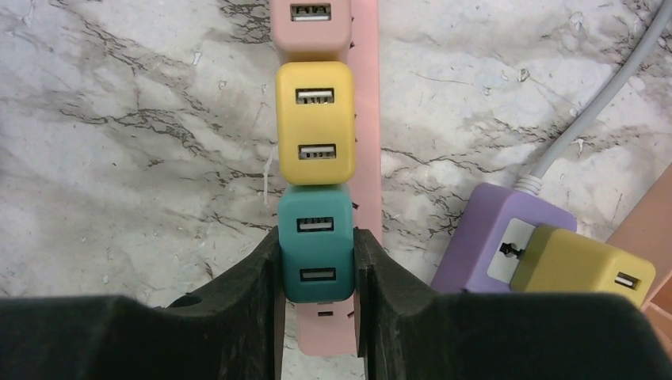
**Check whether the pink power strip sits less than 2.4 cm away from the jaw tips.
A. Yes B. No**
B.

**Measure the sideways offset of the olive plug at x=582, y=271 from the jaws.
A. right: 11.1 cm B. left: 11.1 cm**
A.

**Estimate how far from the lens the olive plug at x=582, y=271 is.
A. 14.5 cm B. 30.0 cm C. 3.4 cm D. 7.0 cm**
A.

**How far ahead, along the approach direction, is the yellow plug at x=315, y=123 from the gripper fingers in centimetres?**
0.8 cm.

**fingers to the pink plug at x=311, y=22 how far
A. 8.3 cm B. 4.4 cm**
A.

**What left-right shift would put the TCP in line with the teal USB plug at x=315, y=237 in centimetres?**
Left: 0.1 cm.

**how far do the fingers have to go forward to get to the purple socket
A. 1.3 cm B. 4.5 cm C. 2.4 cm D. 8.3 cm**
A.

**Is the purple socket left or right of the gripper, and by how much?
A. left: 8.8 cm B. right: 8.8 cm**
B.

